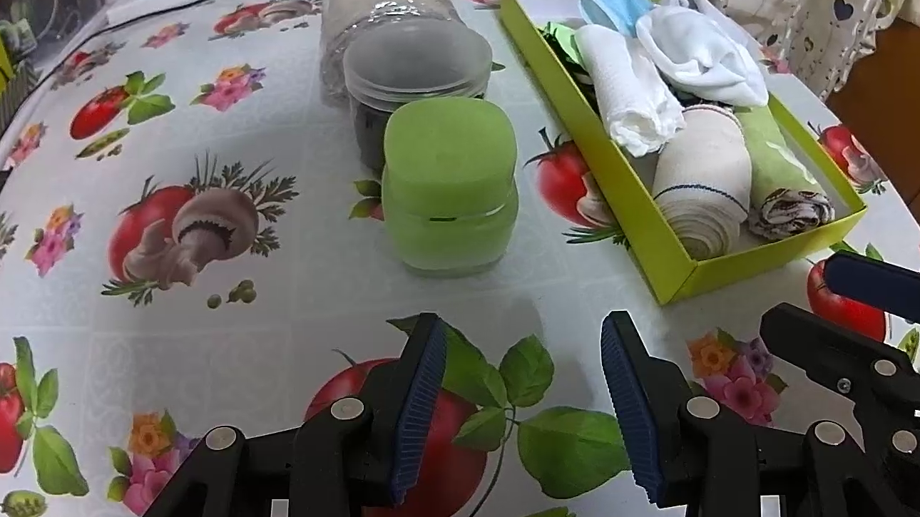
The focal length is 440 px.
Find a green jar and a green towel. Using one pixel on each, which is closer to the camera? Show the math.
Green jar: at (451, 149), depth: about 14.9 cm
Green towel: at (789, 200), depth: about 19.5 cm
Compare the depths: 14.9 < 19.5
Closer: green jar
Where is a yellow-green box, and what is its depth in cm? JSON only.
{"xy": [673, 278], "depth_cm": 17.4}
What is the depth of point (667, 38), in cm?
21.9
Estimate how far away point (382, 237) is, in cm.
19.3
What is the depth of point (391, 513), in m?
0.119
